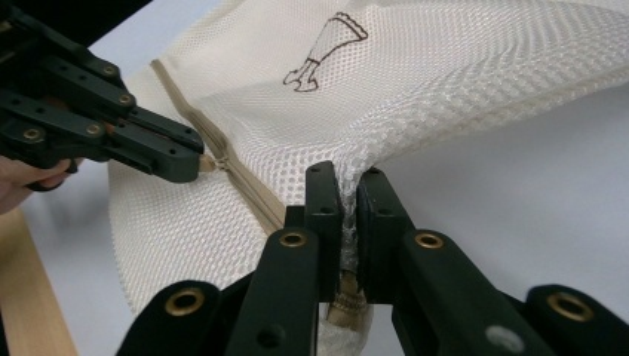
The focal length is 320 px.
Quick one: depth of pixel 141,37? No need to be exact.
43 cm
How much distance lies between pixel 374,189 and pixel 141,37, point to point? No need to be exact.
46 cm
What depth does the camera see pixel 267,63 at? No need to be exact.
30 cm
